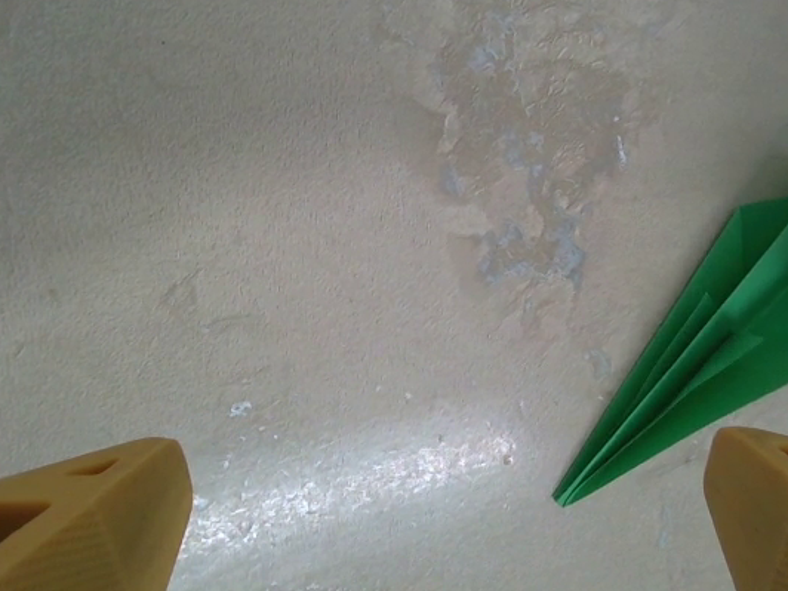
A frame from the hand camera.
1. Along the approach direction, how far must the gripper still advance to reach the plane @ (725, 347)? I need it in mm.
approx. 122 millimetres
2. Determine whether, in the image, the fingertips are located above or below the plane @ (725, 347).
below
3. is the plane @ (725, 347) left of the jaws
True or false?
false
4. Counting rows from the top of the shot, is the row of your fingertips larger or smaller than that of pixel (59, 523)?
smaller
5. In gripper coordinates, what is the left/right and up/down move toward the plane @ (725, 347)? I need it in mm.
114 millimetres right, then 66 millimetres down
